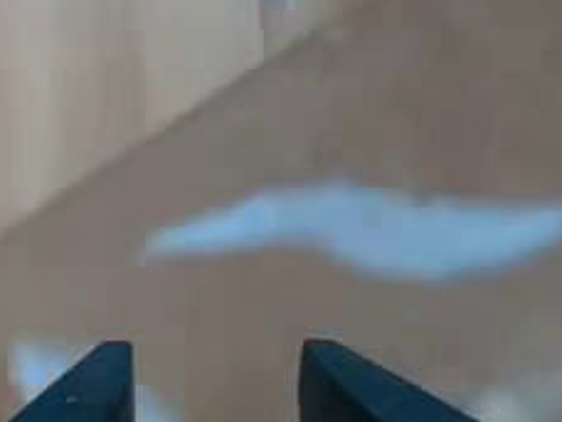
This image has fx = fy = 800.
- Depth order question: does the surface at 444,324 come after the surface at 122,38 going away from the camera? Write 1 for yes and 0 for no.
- 0
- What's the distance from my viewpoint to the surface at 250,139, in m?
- 0.273 meters
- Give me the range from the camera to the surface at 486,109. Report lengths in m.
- 0.263 meters
